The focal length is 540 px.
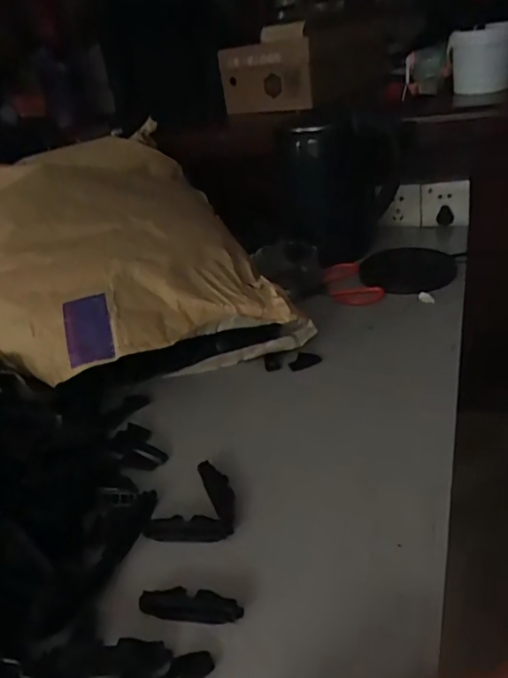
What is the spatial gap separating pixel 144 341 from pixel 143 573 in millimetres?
267

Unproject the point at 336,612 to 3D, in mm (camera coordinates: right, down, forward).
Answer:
(61, 201, 399)

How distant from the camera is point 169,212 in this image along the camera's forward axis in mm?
806

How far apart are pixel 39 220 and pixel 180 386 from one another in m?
0.32

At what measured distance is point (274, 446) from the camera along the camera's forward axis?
58.2 centimetres

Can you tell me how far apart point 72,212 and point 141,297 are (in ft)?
0.70

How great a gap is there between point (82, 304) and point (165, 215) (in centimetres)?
21.4

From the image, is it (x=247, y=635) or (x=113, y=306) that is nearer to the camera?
(x=247, y=635)

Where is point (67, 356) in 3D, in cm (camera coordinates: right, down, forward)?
(-21.3, 2.0, 61.8)

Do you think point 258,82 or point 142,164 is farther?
point 258,82

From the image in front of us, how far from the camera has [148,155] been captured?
101.9cm

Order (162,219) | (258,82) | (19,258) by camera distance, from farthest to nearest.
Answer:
(258,82) > (162,219) > (19,258)

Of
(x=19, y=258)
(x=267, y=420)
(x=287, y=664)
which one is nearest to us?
(x=287, y=664)

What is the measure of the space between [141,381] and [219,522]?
0.26 metres

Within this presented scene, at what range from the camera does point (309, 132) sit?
854mm

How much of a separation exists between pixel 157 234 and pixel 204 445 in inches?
12.75

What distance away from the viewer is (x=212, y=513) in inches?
19.18

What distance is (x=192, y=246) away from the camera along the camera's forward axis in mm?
746

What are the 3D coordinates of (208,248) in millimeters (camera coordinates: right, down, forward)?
(-64, -127, 759)

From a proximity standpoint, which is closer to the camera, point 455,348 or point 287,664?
point 287,664

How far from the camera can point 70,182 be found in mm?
849

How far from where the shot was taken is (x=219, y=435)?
0.61 metres

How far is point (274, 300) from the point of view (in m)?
0.70
